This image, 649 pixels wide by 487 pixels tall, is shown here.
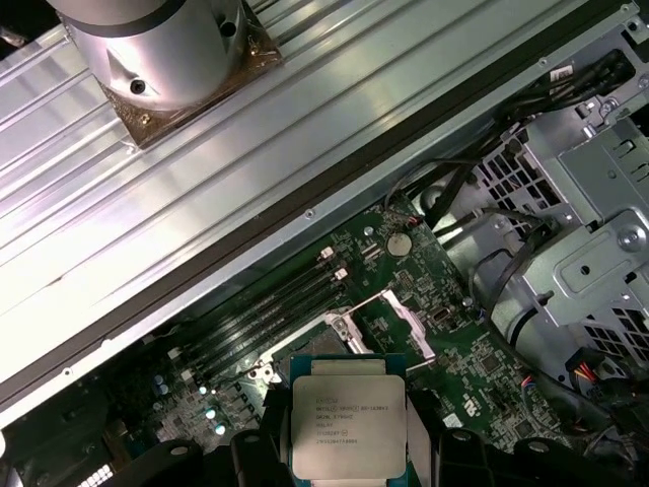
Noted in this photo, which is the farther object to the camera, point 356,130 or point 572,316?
point 356,130

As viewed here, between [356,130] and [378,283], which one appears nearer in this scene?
[378,283]

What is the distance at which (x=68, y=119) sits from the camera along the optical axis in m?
0.379

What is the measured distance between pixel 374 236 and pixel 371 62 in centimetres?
16.9

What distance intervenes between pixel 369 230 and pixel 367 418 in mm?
210

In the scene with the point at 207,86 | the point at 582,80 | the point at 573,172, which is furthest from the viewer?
the point at 207,86

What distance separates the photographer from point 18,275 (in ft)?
1.205

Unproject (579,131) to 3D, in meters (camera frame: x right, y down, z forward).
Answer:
(0.167, -0.077, 0.260)

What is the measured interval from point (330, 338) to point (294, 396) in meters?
0.186

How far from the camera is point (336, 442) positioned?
0.473 feet

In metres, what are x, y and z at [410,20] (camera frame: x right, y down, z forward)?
(0.082, -0.217, 0.379)

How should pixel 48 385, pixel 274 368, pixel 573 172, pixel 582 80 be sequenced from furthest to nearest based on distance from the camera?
1. pixel 274 368
2. pixel 573 172
3. pixel 582 80
4. pixel 48 385

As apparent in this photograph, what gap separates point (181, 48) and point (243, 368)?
261 millimetres

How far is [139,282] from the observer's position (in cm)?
36.3

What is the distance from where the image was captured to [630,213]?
0.837 feet

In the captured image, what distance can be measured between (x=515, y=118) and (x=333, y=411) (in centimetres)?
24.3

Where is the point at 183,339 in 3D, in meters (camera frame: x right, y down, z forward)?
(-0.118, 0.076, 0.334)

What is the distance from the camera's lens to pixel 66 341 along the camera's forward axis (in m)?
0.188

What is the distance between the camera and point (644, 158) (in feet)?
0.846

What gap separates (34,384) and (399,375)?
17.0cm

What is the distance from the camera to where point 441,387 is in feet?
1.078

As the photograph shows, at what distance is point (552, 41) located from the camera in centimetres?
19.9

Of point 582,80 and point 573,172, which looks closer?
point 582,80
